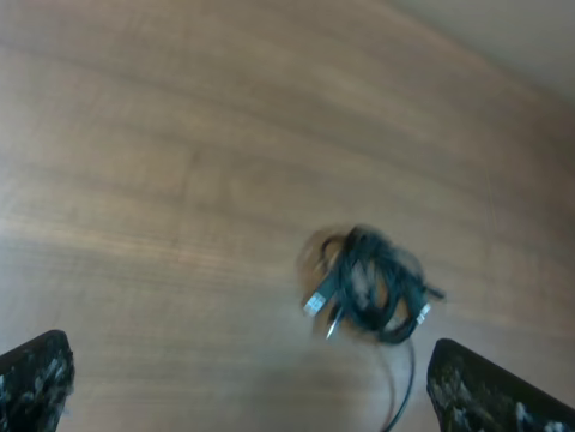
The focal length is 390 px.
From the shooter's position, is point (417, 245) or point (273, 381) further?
point (417, 245)

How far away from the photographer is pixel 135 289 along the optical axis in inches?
10.74

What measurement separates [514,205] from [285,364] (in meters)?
0.398

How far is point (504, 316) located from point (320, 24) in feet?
1.303

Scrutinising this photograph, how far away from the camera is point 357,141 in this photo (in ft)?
1.388

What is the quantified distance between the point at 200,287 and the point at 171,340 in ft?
0.144

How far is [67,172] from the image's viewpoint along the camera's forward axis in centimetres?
26.8

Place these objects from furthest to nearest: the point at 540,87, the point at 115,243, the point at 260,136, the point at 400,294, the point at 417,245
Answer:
1. the point at 540,87
2. the point at 417,245
3. the point at 400,294
4. the point at 260,136
5. the point at 115,243

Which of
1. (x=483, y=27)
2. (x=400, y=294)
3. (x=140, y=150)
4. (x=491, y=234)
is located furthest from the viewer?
(x=483, y=27)

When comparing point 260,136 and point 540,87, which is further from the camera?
point 540,87

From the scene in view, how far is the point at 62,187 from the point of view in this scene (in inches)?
10.41

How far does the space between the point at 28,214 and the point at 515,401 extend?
282mm

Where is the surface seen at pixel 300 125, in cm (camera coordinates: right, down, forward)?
(1.2, -9.0, 38.8)

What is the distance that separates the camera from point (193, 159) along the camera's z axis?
0.321 meters

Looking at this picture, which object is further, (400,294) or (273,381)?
(400,294)

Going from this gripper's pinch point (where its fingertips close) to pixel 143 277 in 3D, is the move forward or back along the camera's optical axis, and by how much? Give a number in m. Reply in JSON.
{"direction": "forward", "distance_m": 0.183}

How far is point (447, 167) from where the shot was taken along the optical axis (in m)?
0.489

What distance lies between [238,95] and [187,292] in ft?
0.611

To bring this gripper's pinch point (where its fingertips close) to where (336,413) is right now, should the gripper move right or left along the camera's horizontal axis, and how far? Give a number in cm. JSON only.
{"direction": "right", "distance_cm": 4.9}

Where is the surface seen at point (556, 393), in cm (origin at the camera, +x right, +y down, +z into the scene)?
(31.8, 21.0, 48.4)

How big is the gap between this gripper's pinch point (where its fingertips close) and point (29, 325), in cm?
21.3

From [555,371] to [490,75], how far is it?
41.0cm

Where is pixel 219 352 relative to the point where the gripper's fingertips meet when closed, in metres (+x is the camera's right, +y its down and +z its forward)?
(-0.043, 0.070, 0.198)

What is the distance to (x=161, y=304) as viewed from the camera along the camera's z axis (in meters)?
0.279

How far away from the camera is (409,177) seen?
17.69 inches

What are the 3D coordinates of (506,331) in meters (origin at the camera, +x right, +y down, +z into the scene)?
(0.251, 0.133, 0.465)

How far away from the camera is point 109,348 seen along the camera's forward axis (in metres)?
0.255
